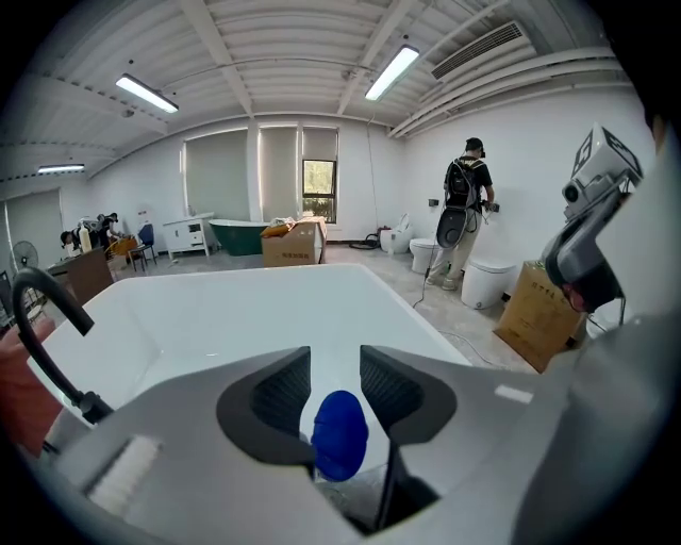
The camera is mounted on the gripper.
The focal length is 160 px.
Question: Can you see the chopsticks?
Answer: No

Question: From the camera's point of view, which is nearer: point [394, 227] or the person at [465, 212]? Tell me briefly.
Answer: The person at [465, 212] is nearer the lens.

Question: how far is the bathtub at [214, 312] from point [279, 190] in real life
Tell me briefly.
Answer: It comes to 3.17 m.

